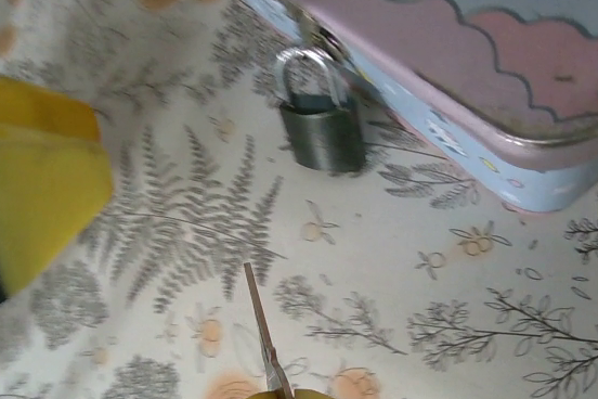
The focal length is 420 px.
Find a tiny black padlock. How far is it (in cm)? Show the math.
Pixel: (321, 121)
Edge pixels: (305, 48), (330, 170)
Size in pixels = √((330 - 305)² + (170 - 48)²) = 125 px
Physical size ≈ 4.6 cm
Depth = focal length · physical size / size in pixels = 420 · 4.6 / 125 = 15.5 cm
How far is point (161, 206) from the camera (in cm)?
22.6
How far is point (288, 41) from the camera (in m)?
0.197
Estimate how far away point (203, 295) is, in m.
0.205
